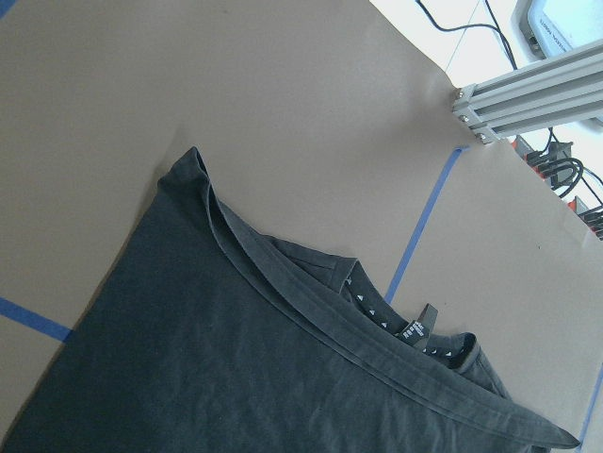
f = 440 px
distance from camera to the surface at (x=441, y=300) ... 47.4 centimetres
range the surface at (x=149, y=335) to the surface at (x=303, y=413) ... 15.6 centimetres
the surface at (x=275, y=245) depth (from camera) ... 38.2 centimetres
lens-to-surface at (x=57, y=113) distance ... 31.0 centimetres
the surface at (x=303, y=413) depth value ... 39.1 centimetres
